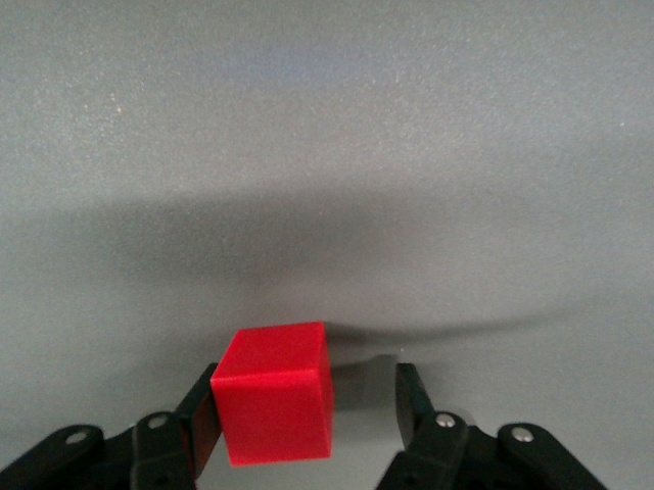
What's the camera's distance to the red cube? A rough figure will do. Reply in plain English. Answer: I'd say 5 in.
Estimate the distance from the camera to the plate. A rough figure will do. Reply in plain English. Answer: I can't find the plate in this picture.
